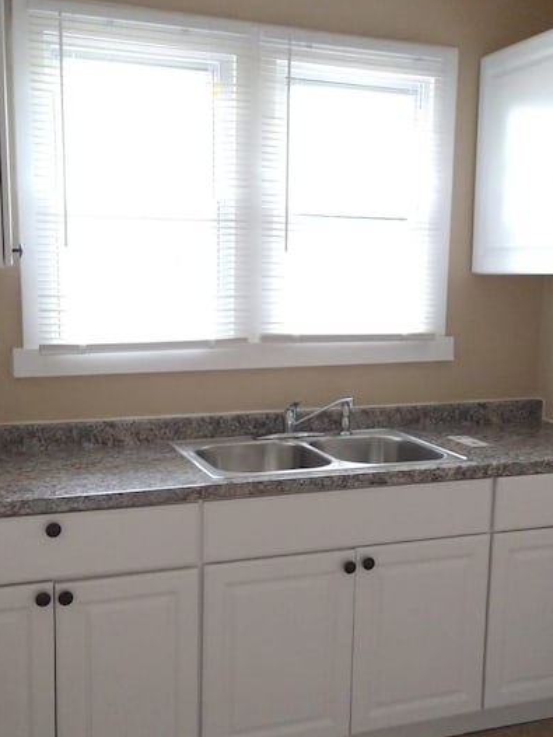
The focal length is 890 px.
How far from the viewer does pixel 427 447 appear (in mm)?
2828

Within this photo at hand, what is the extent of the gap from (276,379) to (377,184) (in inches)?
29.2

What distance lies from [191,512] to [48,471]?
440 mm

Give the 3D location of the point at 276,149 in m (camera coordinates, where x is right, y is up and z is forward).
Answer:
(0.00, 0.70, 2.89)

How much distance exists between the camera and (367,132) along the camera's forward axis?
9.86 ft

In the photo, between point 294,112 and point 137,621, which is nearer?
point 137,621

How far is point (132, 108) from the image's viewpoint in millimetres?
2712

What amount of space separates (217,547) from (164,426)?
0.60m

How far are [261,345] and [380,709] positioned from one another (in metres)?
1.20

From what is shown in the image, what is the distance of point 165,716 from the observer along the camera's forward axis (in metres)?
2.34

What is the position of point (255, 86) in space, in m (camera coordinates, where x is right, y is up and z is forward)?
(-0.07, 0.89, 2.84)

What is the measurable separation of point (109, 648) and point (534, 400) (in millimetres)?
1862

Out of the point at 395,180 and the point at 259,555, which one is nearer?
the point at 259,555

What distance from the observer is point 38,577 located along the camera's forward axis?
2.19 m

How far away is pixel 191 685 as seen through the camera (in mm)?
2352

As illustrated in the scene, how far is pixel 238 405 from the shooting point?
2.96 m

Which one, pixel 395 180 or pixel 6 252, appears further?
pixel 395 180

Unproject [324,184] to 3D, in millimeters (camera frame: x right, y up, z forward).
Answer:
(157, 606, 2955)

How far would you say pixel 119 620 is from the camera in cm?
227

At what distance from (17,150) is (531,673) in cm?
222

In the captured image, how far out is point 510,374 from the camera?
11.0ft
